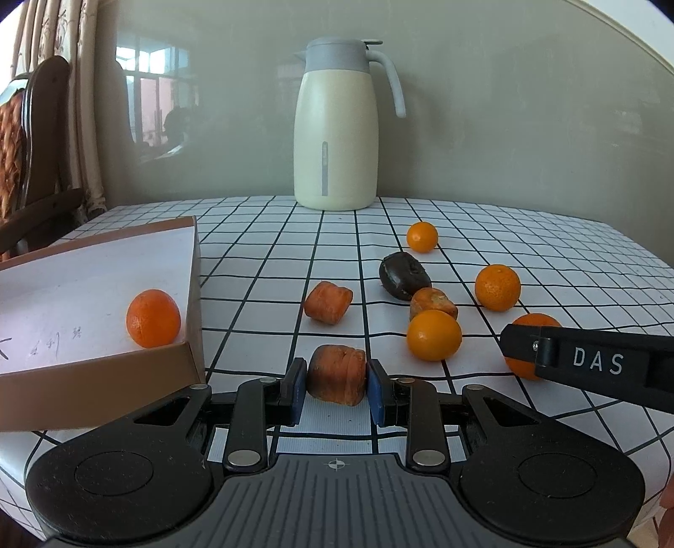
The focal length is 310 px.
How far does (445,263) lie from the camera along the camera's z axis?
0.31 metres

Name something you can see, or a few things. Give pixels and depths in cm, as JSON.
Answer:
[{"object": "carrot chunk", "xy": [337, 374], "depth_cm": 13.1}, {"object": "table", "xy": [261, 253], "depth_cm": 32.9}, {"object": "box", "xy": [84, 295], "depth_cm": 23.6}]

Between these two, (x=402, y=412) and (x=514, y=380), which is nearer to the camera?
(x=402, y=412)

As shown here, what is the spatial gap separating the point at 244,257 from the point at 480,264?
0.25 m

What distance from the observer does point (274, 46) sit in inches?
17.67

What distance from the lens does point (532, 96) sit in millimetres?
461

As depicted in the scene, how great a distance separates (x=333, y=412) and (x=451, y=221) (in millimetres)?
379

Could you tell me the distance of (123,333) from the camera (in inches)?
7.71

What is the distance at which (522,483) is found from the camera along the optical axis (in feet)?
0.15

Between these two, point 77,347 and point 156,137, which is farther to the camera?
point 156,137

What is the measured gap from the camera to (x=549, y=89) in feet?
1.46

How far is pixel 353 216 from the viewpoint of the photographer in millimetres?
447

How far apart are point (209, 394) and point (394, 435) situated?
3.67 inches

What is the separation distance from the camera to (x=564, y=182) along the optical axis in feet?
1.77

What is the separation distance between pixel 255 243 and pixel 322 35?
1.406 ft

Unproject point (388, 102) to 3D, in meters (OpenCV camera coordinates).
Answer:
(0.095, -0.344, 0.497)

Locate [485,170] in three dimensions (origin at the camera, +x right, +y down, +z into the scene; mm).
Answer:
(297, -241, 548)

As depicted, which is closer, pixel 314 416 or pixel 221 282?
pixel 314 416
